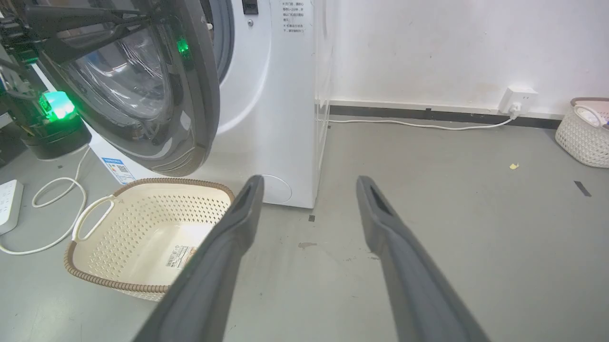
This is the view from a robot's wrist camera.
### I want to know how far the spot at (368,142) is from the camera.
0.876m

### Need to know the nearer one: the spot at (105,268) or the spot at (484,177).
The spot at (105,268)

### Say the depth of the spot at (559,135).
0.820m

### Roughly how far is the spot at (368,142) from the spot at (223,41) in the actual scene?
0.635m

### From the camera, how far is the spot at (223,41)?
0.381m

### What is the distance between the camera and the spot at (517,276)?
0.503m

